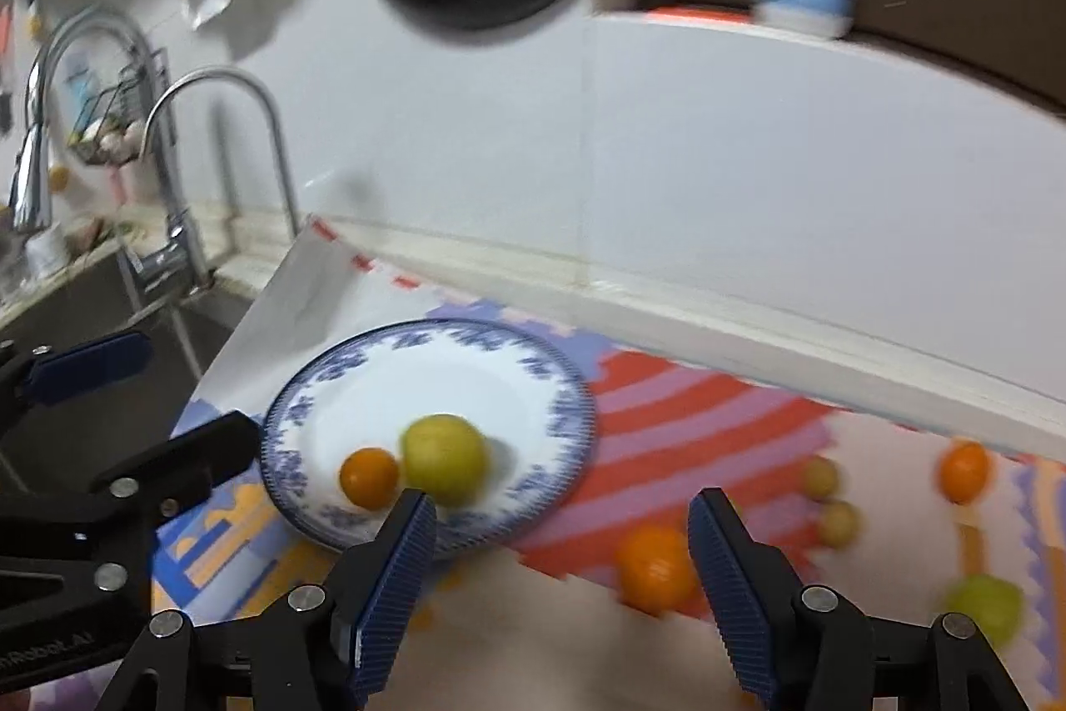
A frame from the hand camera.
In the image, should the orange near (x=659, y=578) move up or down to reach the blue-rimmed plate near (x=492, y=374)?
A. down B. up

B.

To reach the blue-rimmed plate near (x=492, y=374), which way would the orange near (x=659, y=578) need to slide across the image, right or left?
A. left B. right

A.

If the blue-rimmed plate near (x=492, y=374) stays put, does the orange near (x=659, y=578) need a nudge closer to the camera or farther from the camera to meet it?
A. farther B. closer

A.

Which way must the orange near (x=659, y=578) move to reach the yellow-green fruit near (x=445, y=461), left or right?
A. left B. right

A.

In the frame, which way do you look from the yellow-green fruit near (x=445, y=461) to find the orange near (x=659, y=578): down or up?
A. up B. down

B.

